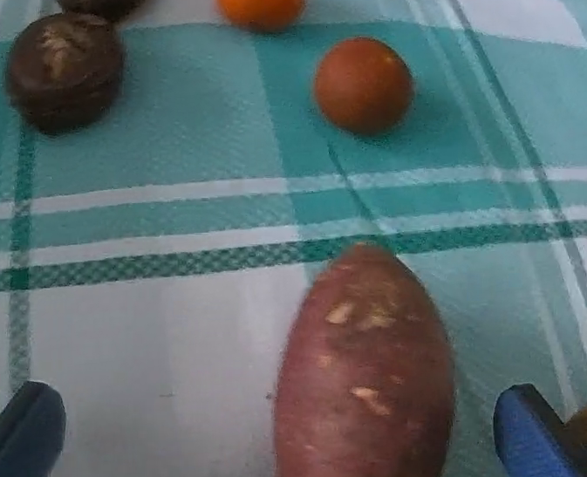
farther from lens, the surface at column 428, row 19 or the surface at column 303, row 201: The surface at column 428, row 19.
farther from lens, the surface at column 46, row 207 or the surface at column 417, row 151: The surface at column 417, row 151.
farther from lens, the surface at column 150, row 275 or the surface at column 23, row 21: The surface at column 23, row 21.
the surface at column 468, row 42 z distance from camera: 21 centimetres.
